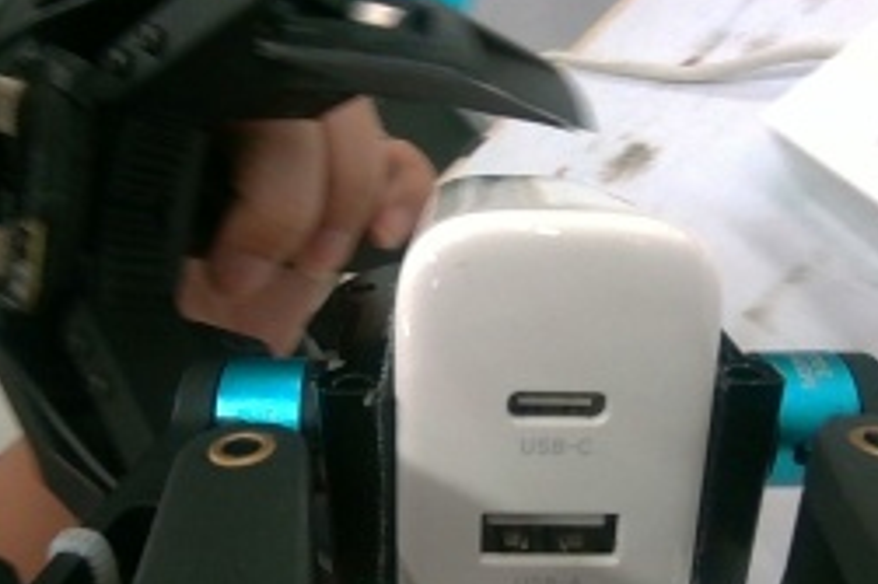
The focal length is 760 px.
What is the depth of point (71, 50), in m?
0.139
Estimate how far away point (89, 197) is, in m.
0.142
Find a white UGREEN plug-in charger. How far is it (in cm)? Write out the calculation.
Pixel: (557, 292)
Endpoints: (397, 438), (704, 438)
Span in the image = 704 - 397 = 307 px
Actual span ≈ 3.4 cm
Depth = focal length × actual span / span in the image = 760 × 3.4 / 307 = 8.4 cm
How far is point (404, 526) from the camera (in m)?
0.086
